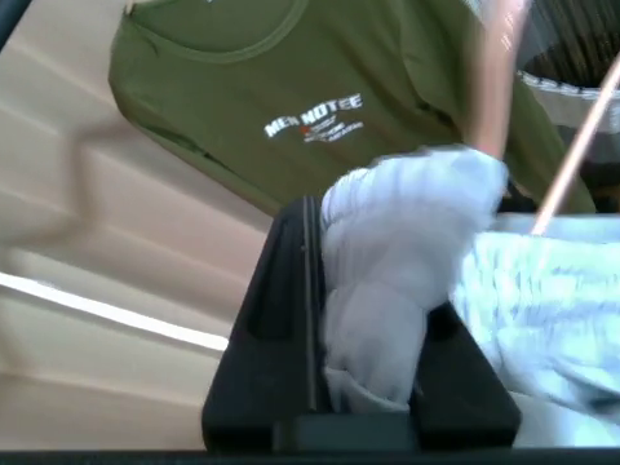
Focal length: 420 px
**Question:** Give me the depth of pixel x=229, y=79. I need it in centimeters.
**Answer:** Roughly 38.1 cm.

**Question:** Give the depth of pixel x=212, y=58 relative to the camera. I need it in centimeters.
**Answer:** Roughly 37.1 cm.

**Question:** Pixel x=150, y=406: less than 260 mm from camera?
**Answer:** No.

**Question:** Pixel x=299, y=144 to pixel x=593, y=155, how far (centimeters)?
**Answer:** Roughly 75.1 cm.

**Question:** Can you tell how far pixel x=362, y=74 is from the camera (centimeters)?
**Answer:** Roughly 38.9 cm.

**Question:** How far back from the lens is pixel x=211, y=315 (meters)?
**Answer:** Roughly 0.630 m.

